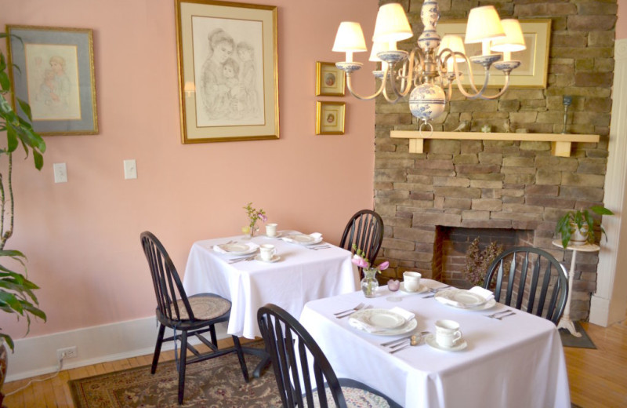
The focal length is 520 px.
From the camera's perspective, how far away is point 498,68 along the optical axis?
81.5 inches

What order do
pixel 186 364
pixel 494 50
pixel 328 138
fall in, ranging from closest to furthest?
pixel 494 50, pixel 186 364, pixel 328 138

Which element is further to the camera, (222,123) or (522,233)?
(522,233)

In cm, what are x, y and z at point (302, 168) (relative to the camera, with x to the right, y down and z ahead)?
(-8, -26, 385)

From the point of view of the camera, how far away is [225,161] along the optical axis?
11.5 ft

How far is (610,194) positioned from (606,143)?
36 cm

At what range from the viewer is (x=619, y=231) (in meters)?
3.72

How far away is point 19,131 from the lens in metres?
2.50

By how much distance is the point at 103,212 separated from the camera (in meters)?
3.14

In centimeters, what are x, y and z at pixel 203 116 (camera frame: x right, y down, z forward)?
(-71, -57, 338)

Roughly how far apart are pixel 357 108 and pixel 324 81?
14.5 inches

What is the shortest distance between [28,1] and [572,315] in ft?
13.5

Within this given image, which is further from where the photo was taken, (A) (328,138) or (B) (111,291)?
(A) (328,138)

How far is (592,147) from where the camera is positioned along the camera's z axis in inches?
146

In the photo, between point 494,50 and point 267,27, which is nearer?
point 494,50

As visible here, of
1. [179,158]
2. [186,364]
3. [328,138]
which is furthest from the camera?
[328,138]

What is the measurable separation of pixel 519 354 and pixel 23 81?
2791mm

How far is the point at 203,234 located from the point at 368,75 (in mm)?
1747

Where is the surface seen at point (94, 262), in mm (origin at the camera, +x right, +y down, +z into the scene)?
(-1325, 353, 3150)

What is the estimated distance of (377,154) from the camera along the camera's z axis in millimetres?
4117

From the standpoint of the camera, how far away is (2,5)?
2.74m

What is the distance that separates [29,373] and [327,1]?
3.09 m

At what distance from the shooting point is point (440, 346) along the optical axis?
5.98 feet
